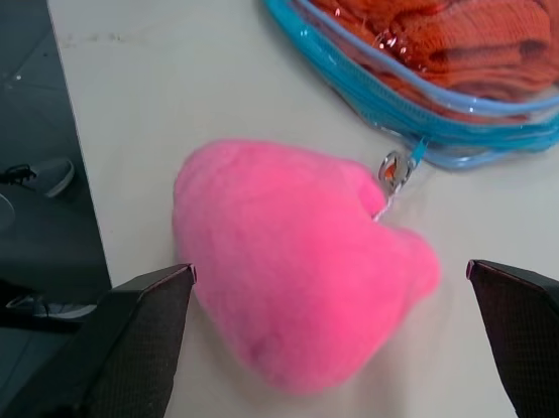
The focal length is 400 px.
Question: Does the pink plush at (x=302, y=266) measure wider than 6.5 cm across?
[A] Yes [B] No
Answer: [A]

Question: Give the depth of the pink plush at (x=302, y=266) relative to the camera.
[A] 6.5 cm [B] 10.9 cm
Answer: [B]

